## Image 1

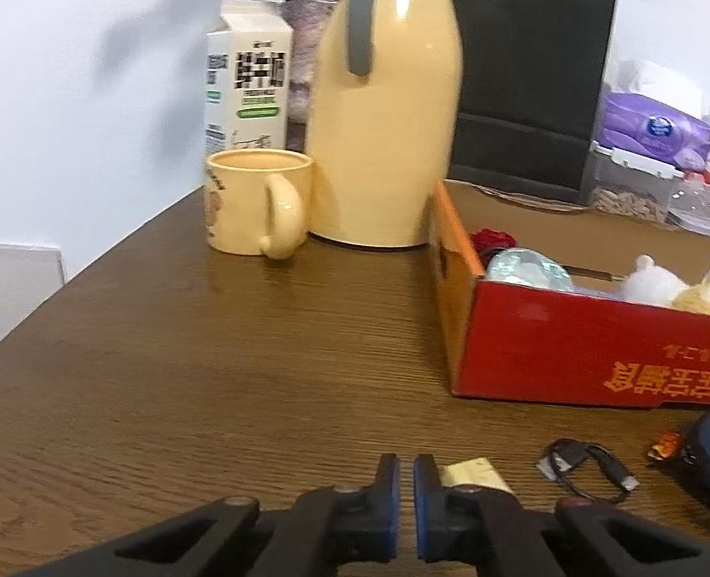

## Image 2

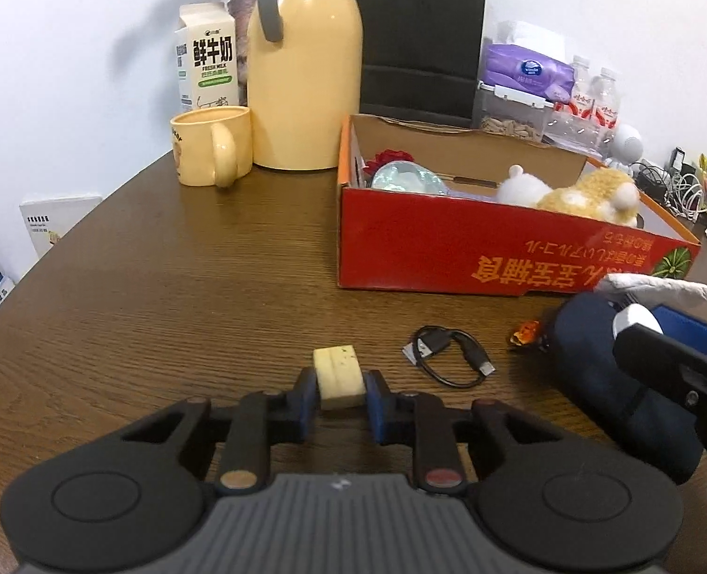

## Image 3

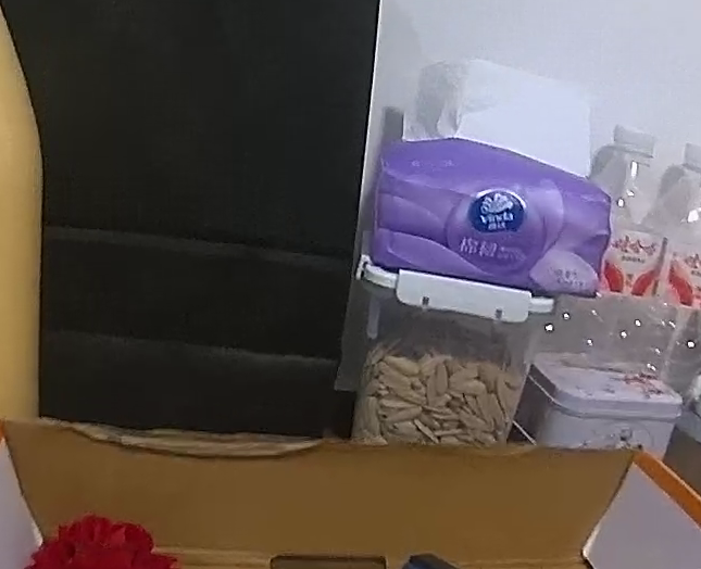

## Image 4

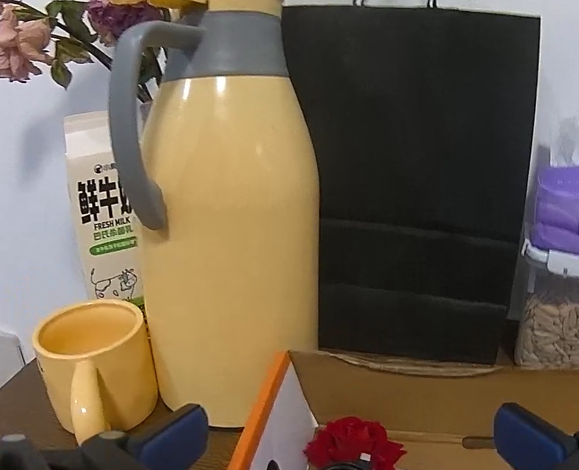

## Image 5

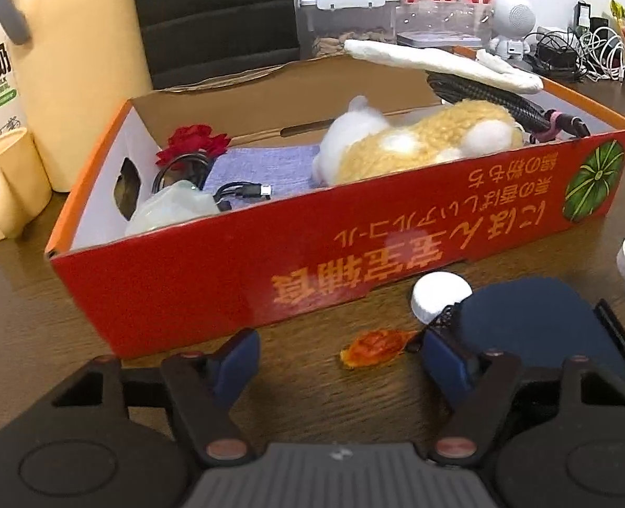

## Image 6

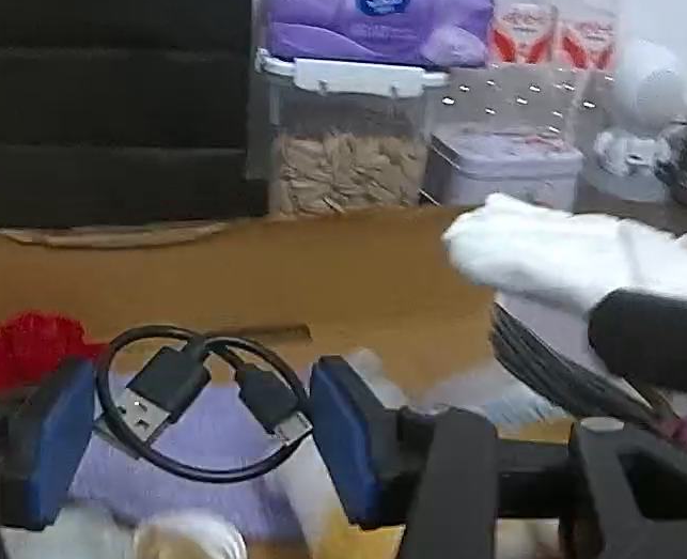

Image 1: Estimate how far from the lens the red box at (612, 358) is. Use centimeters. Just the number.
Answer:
24.4
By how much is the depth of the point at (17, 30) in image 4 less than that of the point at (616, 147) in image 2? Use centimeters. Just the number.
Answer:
18.6
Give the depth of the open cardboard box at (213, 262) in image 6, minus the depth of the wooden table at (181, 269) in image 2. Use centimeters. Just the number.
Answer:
14.7
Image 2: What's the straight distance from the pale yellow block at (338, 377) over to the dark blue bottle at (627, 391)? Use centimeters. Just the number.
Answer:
15.6
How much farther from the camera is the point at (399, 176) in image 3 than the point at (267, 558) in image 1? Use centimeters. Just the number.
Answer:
38.2
